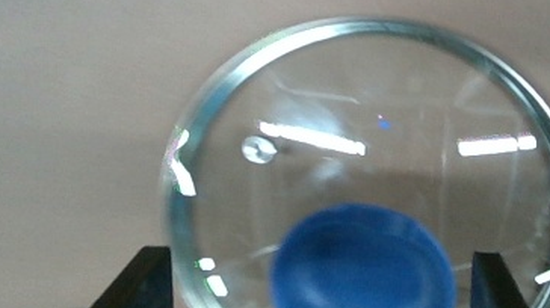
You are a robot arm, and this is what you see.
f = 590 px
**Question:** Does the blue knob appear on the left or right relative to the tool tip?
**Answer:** Right

